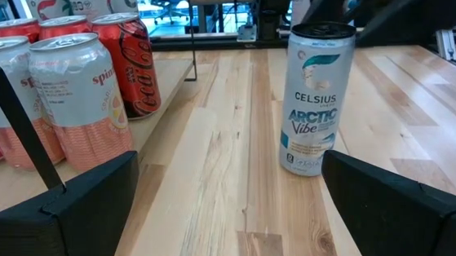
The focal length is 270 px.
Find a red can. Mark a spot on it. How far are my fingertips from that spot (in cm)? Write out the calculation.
Where the fingertips would meet: pixel (230, 164), depth ≈ 11.0 cm
Red can: pixel (63, 25), depth ≈ 28.9 cm
Forward = object depth - fingertip depth = 28.9 - 11.0 = 17.9 cm
Right of the fingertips ≈ -16.8 cm
Down from the fingertips ≈ -12.1 cm
Distance = √(forward² + right² + down²) = √(17.9² + (-16.8)² + (-12.1)²) = 27.4 cm
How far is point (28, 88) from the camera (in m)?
0.23
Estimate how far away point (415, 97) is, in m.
0.45
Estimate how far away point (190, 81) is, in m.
0.57
